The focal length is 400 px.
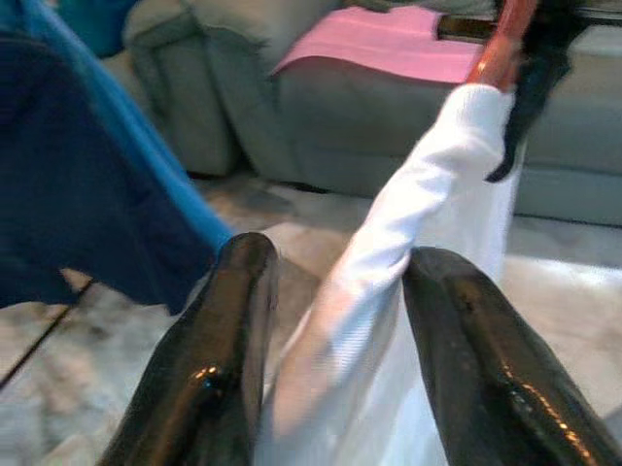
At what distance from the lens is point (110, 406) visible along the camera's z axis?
862mm

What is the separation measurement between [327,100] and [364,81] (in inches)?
4.08

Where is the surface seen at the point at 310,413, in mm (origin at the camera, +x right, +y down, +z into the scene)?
(-1, 37, 79)

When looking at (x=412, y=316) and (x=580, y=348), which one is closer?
(x=412, y=316)

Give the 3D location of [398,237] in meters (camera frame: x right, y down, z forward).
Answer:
(0.020, 0.001, 0.093)

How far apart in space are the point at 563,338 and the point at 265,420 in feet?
3.258

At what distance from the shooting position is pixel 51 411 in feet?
2.859

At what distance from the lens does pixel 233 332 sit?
0.062 m

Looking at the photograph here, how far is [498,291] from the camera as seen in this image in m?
0.072

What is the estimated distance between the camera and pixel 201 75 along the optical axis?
3.381 ft

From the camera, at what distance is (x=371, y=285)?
0.285 feet

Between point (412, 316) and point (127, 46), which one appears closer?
point (412, 316)

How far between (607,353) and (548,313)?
0.134 m

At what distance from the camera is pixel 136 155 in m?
0.524

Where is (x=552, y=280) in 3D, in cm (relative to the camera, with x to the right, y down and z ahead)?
(58.1, 11.9, 95.1)

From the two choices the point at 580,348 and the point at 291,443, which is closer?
the point at 291,443

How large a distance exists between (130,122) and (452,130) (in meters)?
0.511

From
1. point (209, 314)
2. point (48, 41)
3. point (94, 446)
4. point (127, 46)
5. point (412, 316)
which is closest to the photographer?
point (209, 314)

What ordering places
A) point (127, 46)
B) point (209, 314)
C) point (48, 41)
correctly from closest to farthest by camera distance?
point (209, 314) < point (48, 41) < point (127, 46)

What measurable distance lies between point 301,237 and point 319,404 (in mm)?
1043

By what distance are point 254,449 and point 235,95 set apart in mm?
1065

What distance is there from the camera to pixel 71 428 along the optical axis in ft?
2.774

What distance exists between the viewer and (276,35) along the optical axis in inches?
35.88
